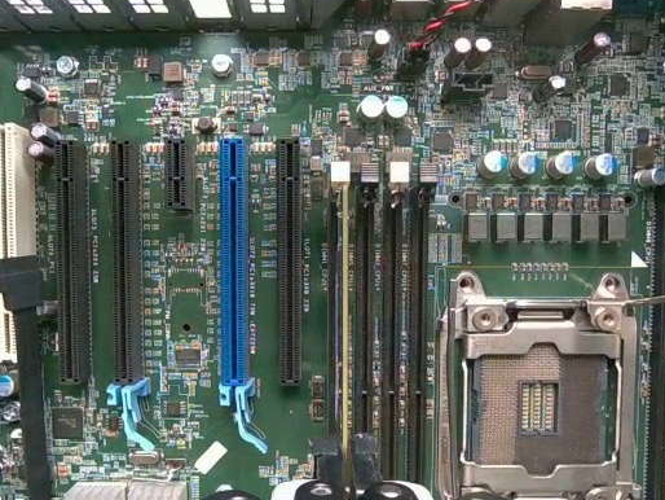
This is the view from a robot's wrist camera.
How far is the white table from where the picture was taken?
can't see any white table
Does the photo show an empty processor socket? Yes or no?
yes
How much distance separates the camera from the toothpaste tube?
not in the image
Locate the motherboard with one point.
(x=194, y=285)
